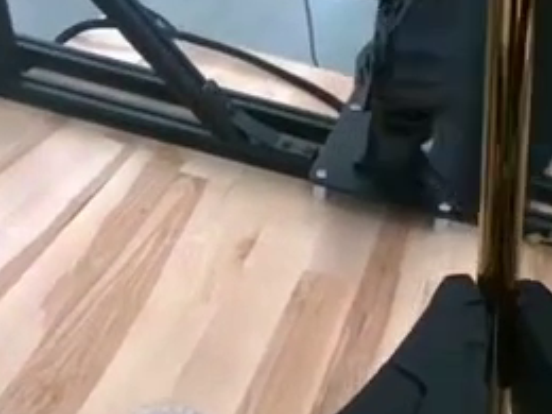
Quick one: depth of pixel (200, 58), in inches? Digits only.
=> 29.1
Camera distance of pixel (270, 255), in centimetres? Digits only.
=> 55.1
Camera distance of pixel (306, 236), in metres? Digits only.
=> 0.566
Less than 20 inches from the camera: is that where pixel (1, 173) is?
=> Nope
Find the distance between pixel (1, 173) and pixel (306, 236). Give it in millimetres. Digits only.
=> 252
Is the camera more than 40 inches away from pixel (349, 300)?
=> Nope
